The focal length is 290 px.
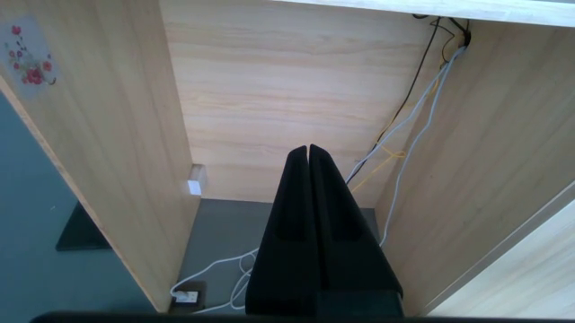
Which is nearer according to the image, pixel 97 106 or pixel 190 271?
pixel 97 106

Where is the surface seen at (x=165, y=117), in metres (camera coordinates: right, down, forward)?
(-0.332, -0.139, 0.816)

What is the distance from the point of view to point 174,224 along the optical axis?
0.965 m

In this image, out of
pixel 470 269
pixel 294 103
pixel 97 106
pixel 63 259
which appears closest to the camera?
pixel 97 106

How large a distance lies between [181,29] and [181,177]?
45.5 cm

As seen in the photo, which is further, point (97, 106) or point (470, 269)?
point (470, 269)

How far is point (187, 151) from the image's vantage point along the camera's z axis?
1029 millimetres

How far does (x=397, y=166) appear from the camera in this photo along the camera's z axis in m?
1.054

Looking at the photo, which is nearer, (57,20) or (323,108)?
(57,20)

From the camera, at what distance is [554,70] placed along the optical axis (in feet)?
1.683

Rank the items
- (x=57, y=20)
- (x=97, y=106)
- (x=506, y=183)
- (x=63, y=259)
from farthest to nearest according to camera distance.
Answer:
(x=63, y=259) → (x=506, y=183) → (x=97, y=106) → (x=57, y=20)

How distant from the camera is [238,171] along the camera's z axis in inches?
44.96

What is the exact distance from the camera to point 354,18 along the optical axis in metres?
0.740

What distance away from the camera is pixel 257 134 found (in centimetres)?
100.8

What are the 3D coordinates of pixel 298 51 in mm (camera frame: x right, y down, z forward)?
(25, -311, 799)

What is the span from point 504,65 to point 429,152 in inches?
11.51

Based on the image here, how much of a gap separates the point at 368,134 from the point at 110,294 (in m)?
0.988

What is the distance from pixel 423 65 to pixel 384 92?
4.76 inches

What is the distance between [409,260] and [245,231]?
0.586m

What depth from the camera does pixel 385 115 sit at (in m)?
0.944

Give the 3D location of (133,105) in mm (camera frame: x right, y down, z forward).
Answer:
(-330, -136, 642)

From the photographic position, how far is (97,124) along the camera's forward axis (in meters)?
0.527

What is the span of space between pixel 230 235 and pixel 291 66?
668 mm
